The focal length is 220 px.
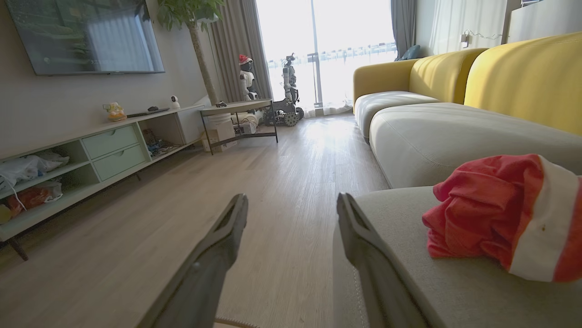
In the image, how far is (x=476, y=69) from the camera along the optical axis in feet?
4.312

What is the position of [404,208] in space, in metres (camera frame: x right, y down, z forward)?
(0.218, 0.086, 0.430)

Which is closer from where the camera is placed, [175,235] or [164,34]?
[175,235]

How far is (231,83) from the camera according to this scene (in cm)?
376.5

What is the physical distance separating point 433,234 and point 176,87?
3017mm

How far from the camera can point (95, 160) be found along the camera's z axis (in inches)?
56.61

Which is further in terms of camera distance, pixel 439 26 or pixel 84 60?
pixel 439 26

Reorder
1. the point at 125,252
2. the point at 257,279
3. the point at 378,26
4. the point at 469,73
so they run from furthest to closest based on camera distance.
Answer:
the point at 378,26, the point at 469,73, the point at 125,252, the point at 257,279

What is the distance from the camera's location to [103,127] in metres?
1.542

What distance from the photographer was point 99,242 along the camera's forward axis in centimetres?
112.7

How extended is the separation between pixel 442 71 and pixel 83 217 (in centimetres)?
272.3

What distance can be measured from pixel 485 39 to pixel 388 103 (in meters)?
0.885

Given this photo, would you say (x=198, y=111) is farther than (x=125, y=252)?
Yes

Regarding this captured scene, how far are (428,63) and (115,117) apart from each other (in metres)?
2.789

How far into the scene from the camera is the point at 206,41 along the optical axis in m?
3.350

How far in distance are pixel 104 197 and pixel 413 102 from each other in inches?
95.59

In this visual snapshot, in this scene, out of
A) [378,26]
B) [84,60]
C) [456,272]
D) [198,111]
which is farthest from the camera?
[378,26]

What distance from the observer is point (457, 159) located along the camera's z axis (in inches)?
25.05

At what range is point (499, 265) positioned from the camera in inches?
10.72

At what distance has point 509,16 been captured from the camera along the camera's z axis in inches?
55.68

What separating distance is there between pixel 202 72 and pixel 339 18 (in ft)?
7.473

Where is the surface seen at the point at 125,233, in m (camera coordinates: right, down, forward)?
(-0.875, 0.371, 1.181)

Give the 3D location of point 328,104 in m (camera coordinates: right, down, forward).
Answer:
(0.652, -1.012, 3.884)
